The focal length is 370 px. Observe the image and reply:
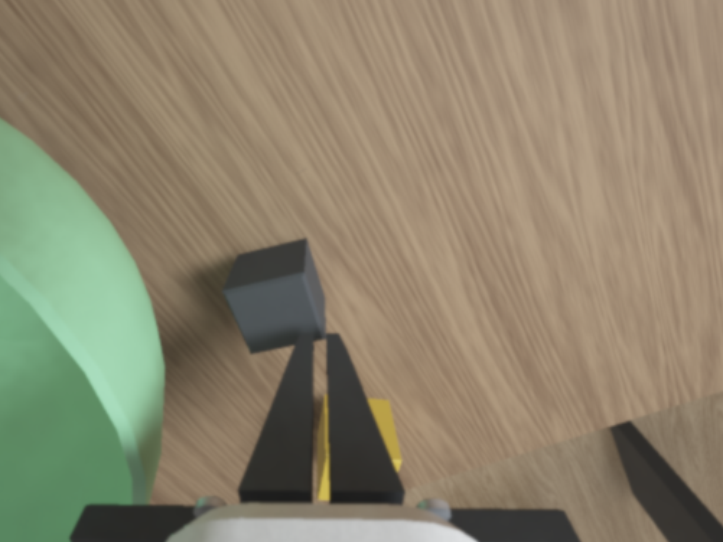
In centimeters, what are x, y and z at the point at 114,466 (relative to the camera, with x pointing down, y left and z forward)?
(6.7, 8.7, 11.9)

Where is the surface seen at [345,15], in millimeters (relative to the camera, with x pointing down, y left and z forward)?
(-73, 6, 100)

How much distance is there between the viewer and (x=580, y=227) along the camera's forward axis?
14.4cm

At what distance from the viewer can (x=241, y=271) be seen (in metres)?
0.119

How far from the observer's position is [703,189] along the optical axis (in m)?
0.143

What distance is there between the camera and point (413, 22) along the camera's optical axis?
0.104 m

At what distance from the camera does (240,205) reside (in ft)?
0.406

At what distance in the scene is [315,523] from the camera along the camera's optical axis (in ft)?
0.166

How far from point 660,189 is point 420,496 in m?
1.820

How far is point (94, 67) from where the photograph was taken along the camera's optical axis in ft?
0.315

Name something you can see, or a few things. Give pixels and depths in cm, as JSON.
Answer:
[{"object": "cube", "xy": [276, 296], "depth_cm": 11.3}]

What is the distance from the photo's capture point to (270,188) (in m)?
0.122
